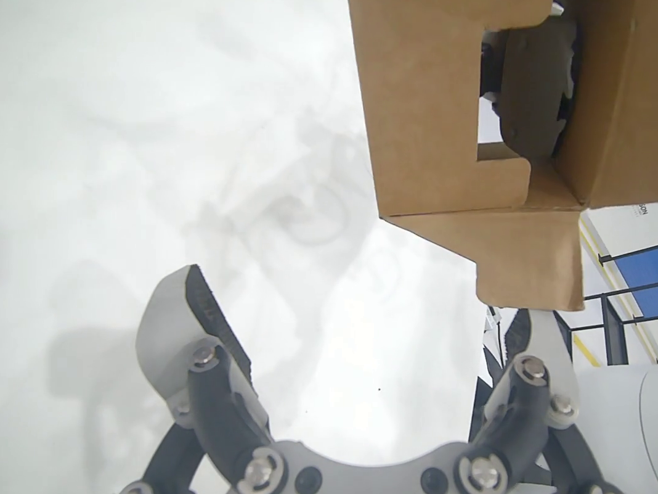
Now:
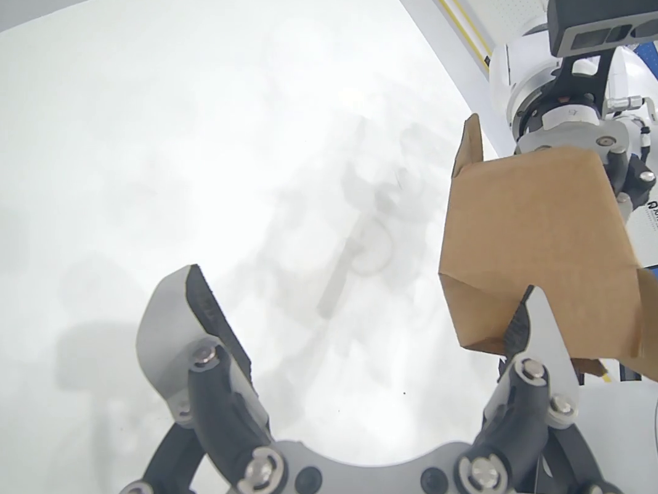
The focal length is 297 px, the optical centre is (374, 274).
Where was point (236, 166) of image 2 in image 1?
[186, 156]
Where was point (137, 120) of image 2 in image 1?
[75, 111]
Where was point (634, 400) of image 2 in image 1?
[618, 384]
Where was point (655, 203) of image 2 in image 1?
hidden
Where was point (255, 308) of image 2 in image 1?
hidden
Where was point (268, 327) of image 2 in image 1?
hidden
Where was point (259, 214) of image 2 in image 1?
[214, 208]
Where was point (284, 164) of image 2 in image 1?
[242, 154]
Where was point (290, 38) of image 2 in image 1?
[247, 22]
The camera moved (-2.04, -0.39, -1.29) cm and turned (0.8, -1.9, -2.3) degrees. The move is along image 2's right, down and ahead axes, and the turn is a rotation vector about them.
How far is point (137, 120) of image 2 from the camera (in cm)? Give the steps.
In image 1: (75, 111)
Lens distortion: too large to triangulate
Depth: about 20.1 cm
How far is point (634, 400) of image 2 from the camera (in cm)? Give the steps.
In image 1: (618, 384)
Lens distortion: too large to triangulate
Depth: about 41.7 cm
